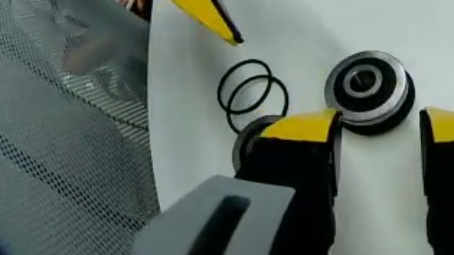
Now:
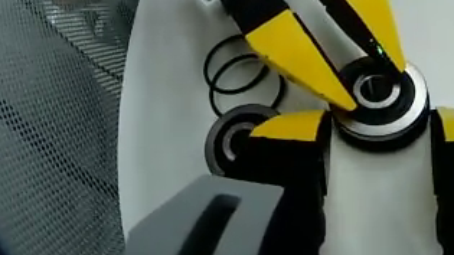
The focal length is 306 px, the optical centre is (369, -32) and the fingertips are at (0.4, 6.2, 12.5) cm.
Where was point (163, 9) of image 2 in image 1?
[172, 52]
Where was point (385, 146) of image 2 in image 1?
[377, 129]
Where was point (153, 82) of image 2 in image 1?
[174, 119]
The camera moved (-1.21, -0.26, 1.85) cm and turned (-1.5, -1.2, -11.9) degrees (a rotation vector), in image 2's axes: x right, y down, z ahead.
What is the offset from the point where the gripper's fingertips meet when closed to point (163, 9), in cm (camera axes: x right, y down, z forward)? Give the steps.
Same point in image 1: (172, 52)
Lens distortion: too large to triangulate
Depth ≈ 20.8 cm
Right of the camera ≈ -16.8 cm
Down from the camera ≈ 3.4 cm
From the fingertips = (right, down, depth) - fingertips = (-16.8, 3.4, 20.8) - (0.4, 6.2, 12.5) = (-17.2, -2.8, 8.3) cm
Between the fingers? no
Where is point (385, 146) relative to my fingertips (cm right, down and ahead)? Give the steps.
Same point in image 1: (377, 129)
Lens distortion: too large to triangulate
Depth ≈ 11.2 cm
Right of the camera ≈ 0.7 cm
Down from the camera ≈ 7.5 cm
From the fingertips = (right, down, depth) - fingertips = (0.7, 7.5, 11.2) - (0.4, 6.2, 12.5) = (0.3, 1.3, -1.3) cm
Between the fingers? maybe
